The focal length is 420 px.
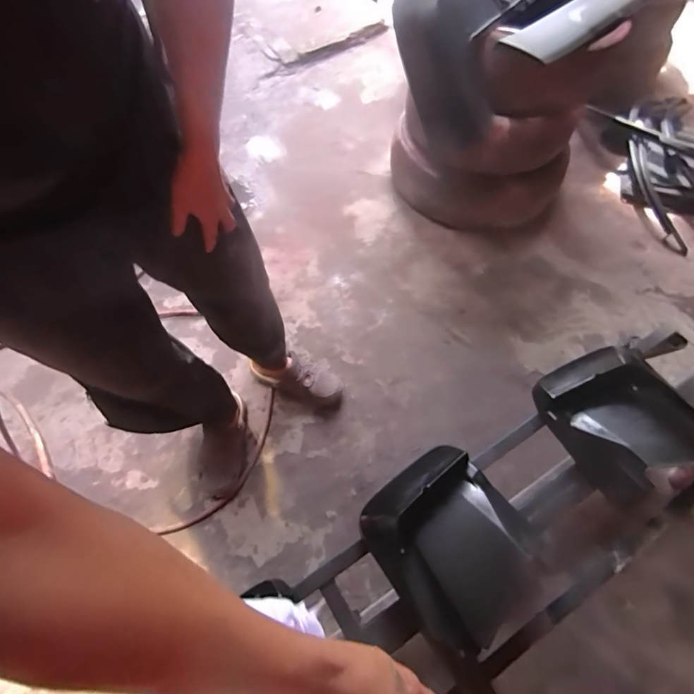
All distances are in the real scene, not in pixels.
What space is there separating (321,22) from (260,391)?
5.965 ft

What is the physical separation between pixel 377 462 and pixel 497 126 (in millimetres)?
1005

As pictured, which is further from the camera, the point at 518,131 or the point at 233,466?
the point at 518,131

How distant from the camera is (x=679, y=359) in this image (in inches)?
49.75

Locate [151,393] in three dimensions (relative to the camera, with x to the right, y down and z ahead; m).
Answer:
(-0.371, 0.088, 0.800)

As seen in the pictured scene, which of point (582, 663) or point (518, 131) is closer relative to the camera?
point (582, 663)

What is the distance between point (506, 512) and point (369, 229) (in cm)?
103.3

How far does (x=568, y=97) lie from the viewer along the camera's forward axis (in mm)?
1153

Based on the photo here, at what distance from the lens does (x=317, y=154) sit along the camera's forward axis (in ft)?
5.371

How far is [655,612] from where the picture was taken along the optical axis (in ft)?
3.129

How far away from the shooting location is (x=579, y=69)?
3.681 ft

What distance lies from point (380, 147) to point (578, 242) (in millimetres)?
800

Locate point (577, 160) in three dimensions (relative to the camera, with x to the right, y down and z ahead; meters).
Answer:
(0.893, -0.722, 1.631)

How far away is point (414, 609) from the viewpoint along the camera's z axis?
640mm

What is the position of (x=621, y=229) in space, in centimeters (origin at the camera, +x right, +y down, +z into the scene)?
(97.9, -41.8, 150.3)

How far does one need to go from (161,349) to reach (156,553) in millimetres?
549

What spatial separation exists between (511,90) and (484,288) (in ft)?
1.816

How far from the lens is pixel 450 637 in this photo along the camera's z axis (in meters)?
0.647

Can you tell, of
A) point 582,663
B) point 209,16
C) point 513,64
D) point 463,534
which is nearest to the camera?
point 209,16

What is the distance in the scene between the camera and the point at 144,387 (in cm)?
77.7

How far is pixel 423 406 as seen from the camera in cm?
117.3

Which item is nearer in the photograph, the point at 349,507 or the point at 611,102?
the point at 349,507

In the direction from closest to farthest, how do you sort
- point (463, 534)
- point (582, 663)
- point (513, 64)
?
point (463, 534) → point (582, 663) → point (513, 64)
